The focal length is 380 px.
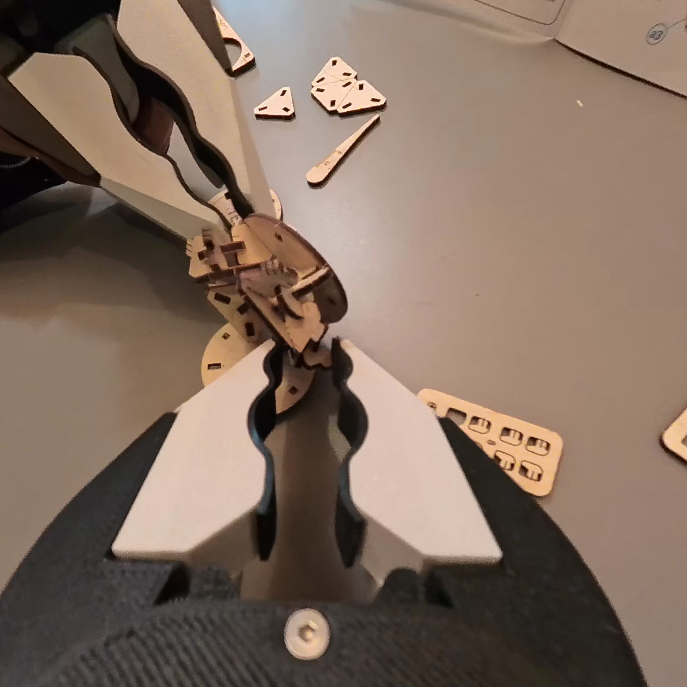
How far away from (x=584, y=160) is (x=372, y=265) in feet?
0.373

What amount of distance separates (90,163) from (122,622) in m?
0.144

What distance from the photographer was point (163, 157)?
0.137m

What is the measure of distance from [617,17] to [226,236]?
23.2 cm

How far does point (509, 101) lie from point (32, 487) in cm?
32.2

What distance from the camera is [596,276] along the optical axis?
0.175m

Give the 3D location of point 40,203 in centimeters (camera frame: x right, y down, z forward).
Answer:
(-22.1, -10.0, 26.1)

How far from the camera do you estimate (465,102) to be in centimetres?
23.6

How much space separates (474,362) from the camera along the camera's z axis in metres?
0.165

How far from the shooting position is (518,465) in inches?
5.57

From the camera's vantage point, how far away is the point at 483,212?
7.84 inches

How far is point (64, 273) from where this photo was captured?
0.225 m

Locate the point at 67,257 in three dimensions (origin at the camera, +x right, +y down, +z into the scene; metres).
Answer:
(-0.179, -0.054, 0.231)

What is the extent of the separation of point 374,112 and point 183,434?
0.235m

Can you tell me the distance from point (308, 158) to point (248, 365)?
0.562 ft

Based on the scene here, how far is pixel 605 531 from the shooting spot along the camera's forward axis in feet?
0.432

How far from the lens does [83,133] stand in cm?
13.0

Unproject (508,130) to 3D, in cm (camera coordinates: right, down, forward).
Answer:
(8.5, -11.2, 22.1)
